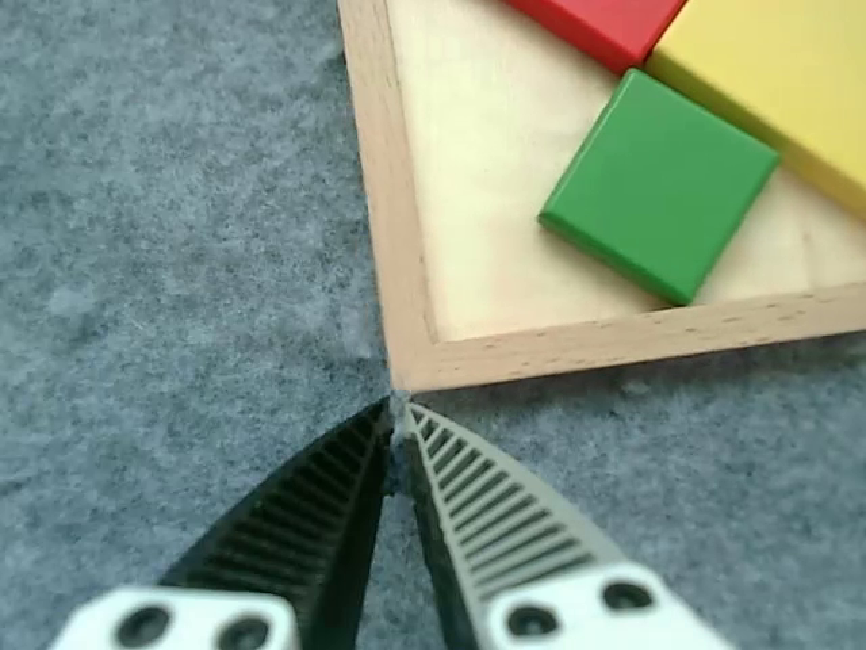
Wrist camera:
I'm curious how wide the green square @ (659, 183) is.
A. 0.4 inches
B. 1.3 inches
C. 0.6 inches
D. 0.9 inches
B. 1.3 inches
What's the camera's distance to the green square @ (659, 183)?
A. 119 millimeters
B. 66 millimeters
A. 119 millimeters
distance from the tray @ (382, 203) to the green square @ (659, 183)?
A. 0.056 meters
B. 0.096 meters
A. 0.056 meters
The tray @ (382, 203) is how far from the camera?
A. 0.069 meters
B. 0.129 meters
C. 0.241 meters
B. 0.129 meters
